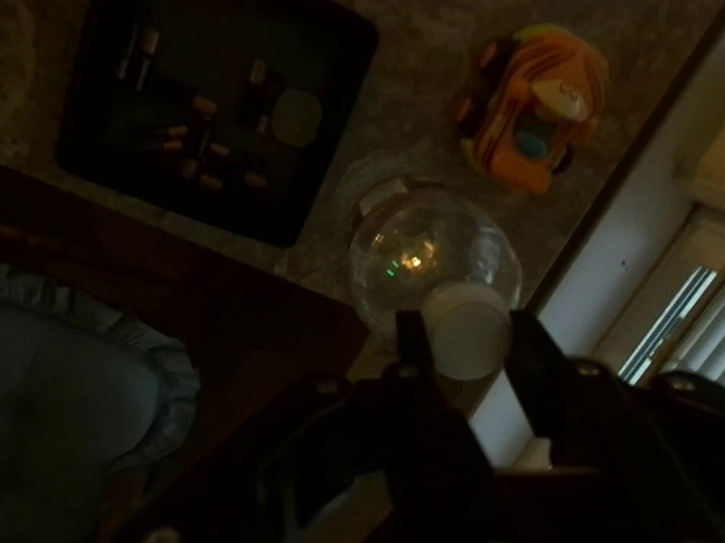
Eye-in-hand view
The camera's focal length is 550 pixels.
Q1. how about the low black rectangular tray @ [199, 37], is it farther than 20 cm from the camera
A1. Yep

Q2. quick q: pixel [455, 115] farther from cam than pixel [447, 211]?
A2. Yep

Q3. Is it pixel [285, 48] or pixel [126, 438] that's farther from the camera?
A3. Pixel [126, 438]

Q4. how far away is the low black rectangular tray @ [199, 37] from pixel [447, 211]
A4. 27.1 cm

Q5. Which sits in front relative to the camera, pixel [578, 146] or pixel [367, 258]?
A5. Pixel [367, 258]

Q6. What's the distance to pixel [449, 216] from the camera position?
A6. 20.8 cm

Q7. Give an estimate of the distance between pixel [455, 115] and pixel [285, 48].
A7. 14.1 cm

